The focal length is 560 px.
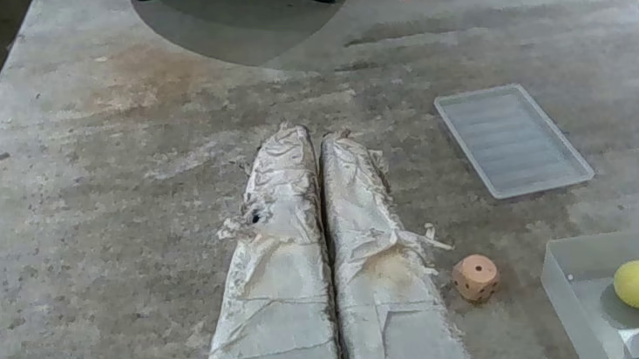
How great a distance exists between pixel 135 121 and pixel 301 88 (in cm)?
35.5

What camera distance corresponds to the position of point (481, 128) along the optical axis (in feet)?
3.602

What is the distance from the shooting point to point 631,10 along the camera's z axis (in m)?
1.388

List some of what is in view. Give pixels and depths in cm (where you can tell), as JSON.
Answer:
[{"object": "flat ribbed translucent panel", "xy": [513, 139], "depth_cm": 107.8}, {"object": "clear box", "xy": [588, 328]}, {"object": "pinkish-beige die", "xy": [476, 278], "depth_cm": 81.5}]

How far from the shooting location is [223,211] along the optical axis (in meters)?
0.964

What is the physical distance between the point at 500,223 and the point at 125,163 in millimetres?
683

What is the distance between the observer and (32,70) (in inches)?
49.98

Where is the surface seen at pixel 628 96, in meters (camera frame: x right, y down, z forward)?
(0.606, -0.164, 1.167)

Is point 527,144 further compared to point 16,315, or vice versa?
point 527,144

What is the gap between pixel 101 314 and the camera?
2.712 ft

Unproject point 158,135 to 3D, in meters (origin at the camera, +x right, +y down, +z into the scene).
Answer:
(-0.328, -0.088, 1.104)

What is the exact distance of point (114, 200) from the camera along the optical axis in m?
0.983

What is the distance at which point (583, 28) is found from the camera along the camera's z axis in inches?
52.72

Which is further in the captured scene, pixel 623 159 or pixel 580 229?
pixel 623 159

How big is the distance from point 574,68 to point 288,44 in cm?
62.1

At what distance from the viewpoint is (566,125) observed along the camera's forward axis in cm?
110.8

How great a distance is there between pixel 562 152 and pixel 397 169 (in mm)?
303

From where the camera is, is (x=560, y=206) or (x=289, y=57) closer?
(x=560, y=206)
